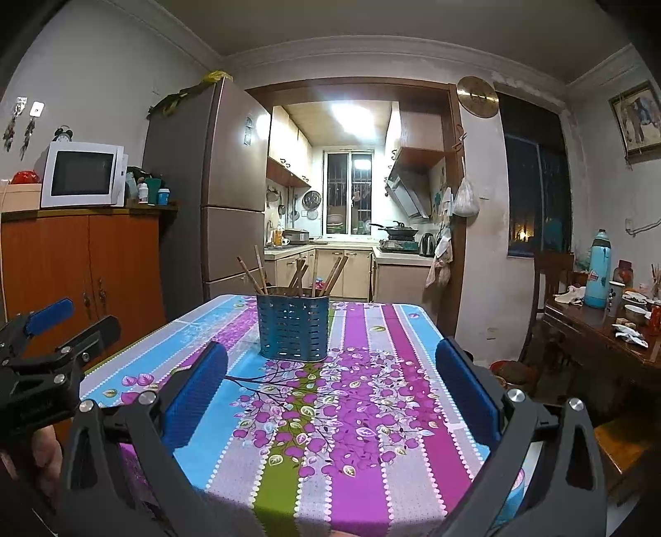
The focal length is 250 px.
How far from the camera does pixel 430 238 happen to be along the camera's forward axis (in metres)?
2.093

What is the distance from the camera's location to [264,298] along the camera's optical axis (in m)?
0.486

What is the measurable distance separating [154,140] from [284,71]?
1.112m

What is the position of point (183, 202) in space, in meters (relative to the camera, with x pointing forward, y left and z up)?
(1.052, 0.723, 0.345)

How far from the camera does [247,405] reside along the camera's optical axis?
34.6cm

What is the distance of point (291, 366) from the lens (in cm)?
47.9

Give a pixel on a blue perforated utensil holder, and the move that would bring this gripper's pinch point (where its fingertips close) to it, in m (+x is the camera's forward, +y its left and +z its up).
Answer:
(292, 327), offset (0.360, 0.078, -0.071)

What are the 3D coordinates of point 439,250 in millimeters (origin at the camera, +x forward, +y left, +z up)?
(1642, -743, 158)

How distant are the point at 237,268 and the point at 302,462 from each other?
1175mm

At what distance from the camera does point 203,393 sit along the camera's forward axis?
8.8 centimetres

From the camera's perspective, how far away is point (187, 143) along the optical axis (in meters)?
1.011

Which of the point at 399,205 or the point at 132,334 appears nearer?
the point at 132,334

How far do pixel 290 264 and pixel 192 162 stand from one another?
4.762 feet

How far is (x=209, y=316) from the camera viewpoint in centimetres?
72.7

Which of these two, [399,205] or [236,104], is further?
[399,205]

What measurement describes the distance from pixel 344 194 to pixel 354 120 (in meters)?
1.338

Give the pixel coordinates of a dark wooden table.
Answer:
[599, 335]

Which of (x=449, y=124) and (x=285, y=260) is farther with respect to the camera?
(x=285, y=260)

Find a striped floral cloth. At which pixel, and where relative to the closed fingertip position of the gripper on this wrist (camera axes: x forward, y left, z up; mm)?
[372,413], offset (213, -61, -178)

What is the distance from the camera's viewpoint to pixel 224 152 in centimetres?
106.1
